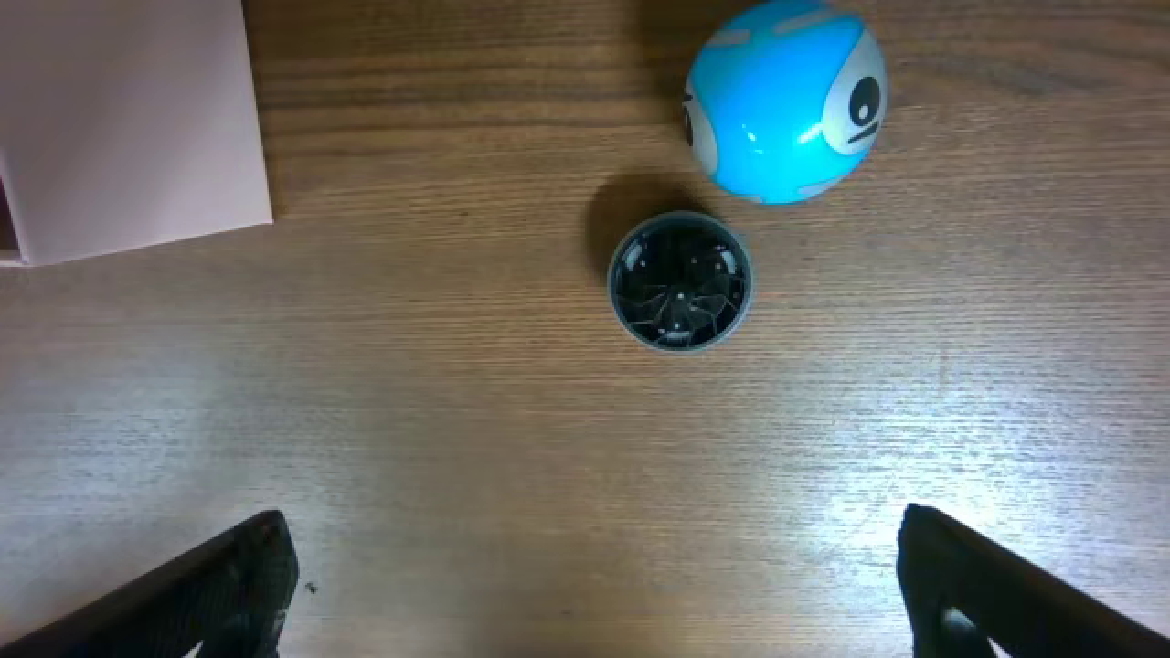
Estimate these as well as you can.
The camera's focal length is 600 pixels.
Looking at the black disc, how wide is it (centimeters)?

I'd estimate 5.0 cm.

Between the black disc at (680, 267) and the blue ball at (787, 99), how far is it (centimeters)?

It's about 6.7 cm.

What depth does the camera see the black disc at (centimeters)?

Estimated at 21.0 cm.

